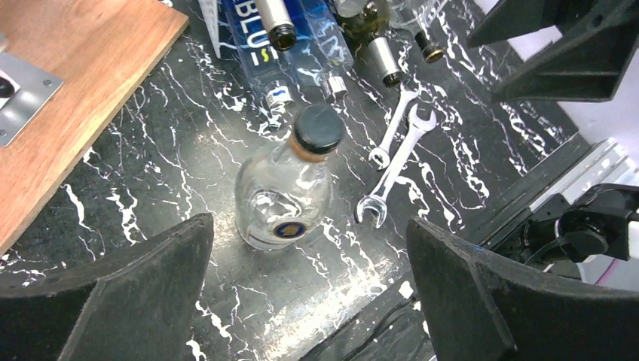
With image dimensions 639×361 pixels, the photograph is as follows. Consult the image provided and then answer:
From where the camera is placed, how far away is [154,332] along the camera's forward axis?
0.315 feet

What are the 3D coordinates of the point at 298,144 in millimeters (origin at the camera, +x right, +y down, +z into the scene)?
(-9, -22, 186)

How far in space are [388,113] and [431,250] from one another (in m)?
0.416

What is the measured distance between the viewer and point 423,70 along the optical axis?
55.0cm

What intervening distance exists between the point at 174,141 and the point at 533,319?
0.423 m

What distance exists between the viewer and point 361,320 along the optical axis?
40.6cm

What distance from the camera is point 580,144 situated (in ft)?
1.958

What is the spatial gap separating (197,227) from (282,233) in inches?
5.92

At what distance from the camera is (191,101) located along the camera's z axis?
0.436 meters

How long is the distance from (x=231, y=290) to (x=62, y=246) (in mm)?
189

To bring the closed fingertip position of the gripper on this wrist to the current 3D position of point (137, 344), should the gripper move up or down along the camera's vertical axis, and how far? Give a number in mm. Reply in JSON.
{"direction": "down", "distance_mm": 26}

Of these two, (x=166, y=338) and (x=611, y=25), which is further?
(x=611, y=25)

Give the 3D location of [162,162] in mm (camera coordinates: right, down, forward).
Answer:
(-188, -26, 403)

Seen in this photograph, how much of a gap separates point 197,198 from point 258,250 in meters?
0.099

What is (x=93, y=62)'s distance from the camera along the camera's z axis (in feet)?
1.333

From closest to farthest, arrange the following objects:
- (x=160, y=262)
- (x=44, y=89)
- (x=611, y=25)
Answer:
(x=160, y=262) → (x=611, y=25) → (x=44, y=89)

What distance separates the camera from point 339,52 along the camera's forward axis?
1.411ft

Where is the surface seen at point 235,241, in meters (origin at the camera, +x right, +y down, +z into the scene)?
(-0.095, 0.070, 0.397)

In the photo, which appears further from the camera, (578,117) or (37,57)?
(578,117)

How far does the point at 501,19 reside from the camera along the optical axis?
1.005 feet

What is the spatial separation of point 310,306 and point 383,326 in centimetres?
10.0

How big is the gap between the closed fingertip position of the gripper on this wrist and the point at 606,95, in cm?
25.1

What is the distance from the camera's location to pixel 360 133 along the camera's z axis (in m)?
0.483

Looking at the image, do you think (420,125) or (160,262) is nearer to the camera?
(160,262)

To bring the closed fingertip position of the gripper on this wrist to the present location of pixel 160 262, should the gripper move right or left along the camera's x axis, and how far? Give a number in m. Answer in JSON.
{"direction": "left", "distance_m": 0.044}

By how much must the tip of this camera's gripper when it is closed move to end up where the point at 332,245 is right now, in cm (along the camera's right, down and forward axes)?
(2.7, 6.3, 27.4)

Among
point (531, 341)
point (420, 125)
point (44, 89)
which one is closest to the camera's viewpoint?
point (531, 341)
